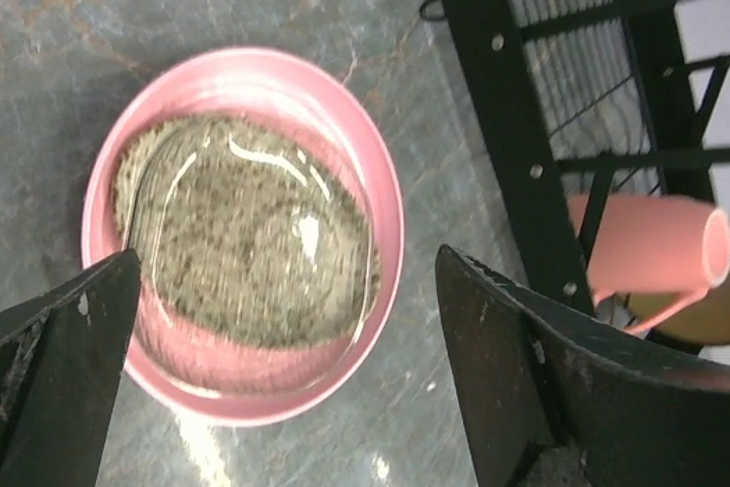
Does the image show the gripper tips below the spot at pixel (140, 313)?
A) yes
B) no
B

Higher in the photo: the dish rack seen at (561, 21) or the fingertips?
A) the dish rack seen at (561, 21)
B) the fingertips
A

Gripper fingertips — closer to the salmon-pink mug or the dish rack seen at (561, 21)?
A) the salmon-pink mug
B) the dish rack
B

